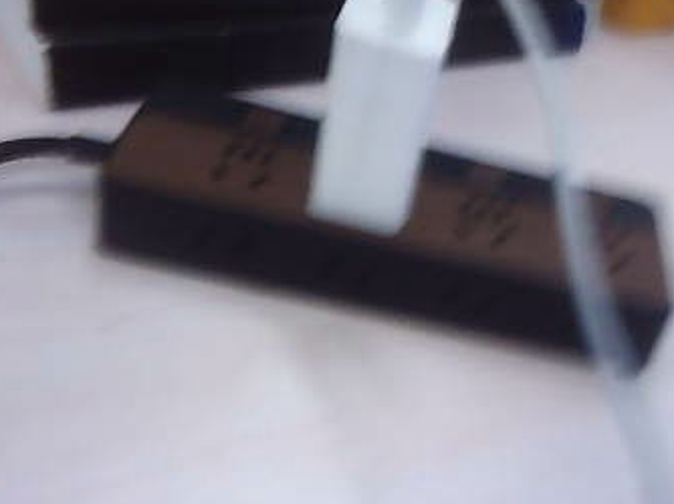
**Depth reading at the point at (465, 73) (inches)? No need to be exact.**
19 in

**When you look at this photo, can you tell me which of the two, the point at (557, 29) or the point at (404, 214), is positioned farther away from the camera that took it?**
the point at (557, 29)

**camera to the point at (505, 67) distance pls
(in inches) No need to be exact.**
19 in

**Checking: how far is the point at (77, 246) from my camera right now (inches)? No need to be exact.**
13 in

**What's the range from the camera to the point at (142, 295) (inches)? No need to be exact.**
12 in

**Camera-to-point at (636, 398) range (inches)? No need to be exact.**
12 in

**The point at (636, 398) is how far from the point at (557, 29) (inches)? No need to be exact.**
10 in

